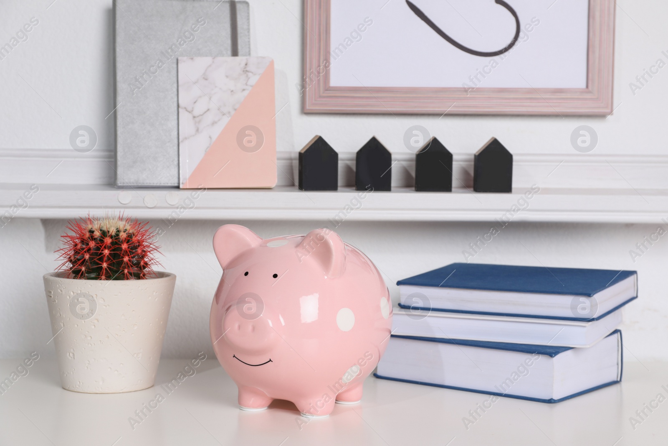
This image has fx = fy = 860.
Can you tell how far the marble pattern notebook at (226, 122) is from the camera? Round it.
38 inches.
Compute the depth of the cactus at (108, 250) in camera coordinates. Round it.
34 inches.
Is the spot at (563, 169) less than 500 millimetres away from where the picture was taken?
No.
